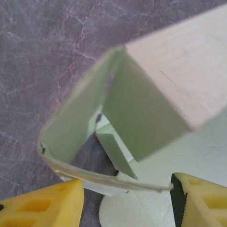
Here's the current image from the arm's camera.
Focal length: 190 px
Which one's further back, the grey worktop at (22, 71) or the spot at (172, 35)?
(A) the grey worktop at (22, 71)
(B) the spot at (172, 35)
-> (A)
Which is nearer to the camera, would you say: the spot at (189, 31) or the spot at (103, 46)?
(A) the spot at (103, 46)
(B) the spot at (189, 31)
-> (B)
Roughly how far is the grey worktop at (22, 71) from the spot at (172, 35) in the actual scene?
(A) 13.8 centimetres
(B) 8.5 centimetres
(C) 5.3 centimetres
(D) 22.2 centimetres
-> (A)
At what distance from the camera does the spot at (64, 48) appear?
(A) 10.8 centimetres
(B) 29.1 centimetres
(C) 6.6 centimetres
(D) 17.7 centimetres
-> (D)
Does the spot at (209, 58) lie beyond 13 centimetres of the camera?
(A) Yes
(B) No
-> (B)
